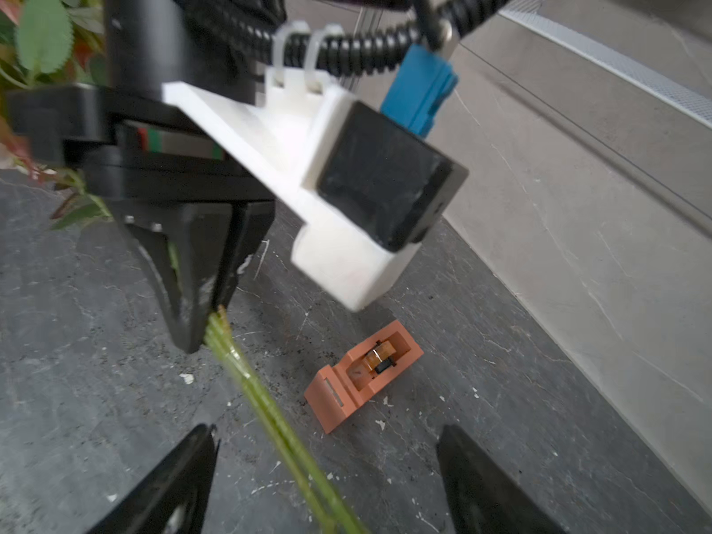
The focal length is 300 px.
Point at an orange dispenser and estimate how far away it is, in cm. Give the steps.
Location: (361, 370)
Endpoints: (313, 411), (408, 332)
Apparent span = √((408 - 313)² + (411 - 332)²) = 124 px
True span ≈ 12.2 cm
Depth = focal length · true span / apparent span = 300 · 12.2 / 124 = 29.5 cm
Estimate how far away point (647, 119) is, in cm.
38.2
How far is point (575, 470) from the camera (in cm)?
35.3
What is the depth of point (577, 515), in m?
0.32
